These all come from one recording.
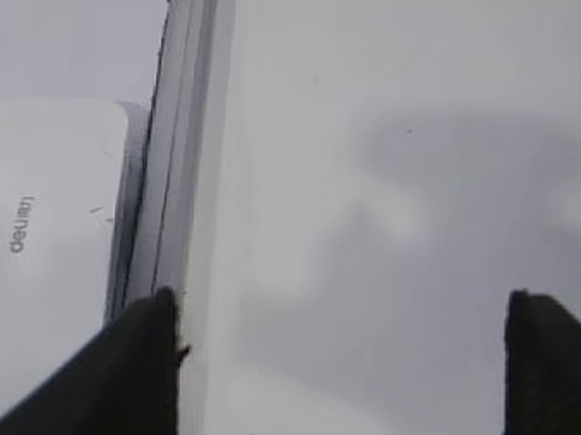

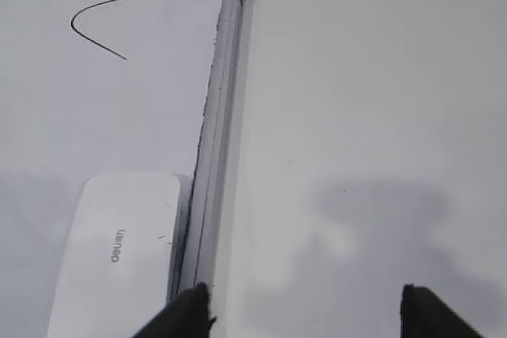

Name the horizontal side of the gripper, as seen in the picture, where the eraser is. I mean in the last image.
left
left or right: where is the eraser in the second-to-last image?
left
